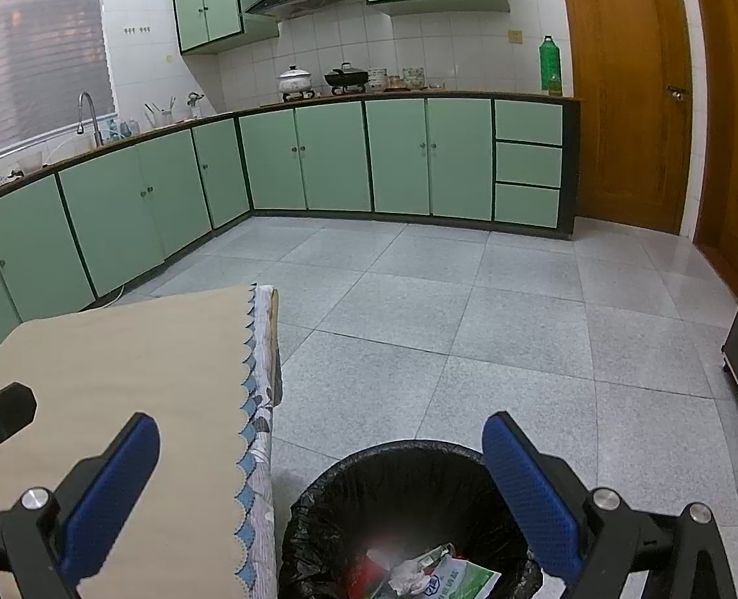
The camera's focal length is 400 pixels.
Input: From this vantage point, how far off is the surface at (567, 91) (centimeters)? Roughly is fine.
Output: 197cm.
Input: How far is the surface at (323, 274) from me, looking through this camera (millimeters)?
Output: 1791mm.
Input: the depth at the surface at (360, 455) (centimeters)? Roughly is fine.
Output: 56cm.
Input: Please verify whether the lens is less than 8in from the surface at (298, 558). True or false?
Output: False.
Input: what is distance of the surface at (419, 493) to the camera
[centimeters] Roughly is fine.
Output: 59cm.
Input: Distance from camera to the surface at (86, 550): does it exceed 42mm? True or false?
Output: True.
